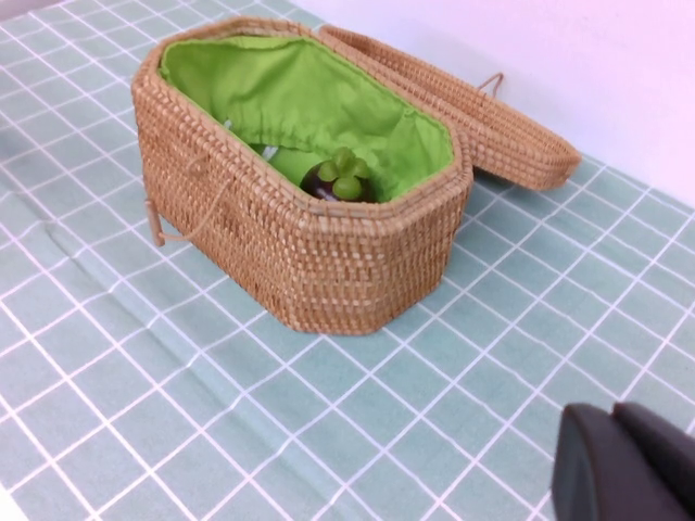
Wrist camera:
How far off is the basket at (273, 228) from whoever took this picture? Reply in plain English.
The distance from the camera to the basket at (273, 228) is 0.446 meters.

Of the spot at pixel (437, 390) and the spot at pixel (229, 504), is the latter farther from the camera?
no

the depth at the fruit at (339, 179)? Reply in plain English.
The depth of the fruit at (339, 179) is 0.537 meters.

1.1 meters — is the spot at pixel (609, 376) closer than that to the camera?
yes

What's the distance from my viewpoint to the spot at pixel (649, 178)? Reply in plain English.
The spot at pixel (649, 178) has a depth from the camera of 0.667 meters.

